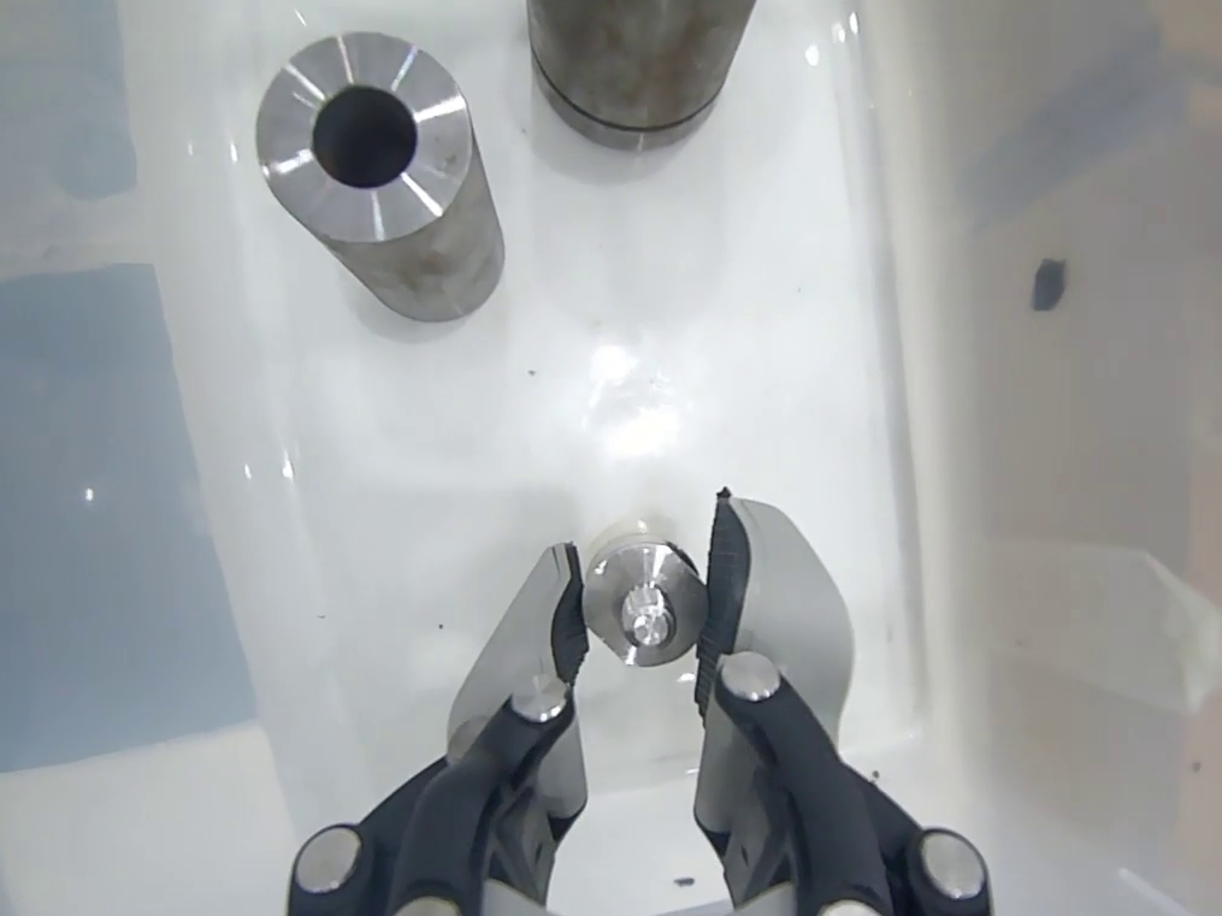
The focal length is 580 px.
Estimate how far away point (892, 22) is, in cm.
14.6
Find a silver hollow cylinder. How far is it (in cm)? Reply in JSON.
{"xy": [376, 173], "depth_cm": 10.8}
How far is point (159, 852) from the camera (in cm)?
15.7
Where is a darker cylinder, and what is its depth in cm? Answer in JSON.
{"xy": [637, 33], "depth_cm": 10.8}
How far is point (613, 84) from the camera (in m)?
0.12
